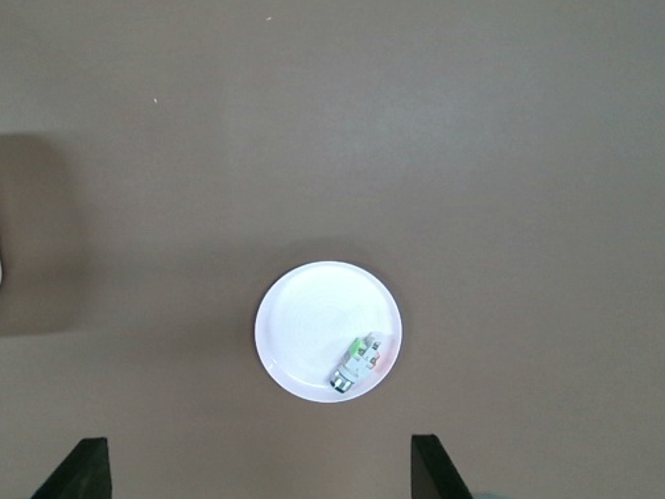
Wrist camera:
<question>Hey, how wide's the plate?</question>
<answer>Approx. 0.185 m.</answer>
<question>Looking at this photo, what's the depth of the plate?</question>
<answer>Approx. 0.650 m.</answer>
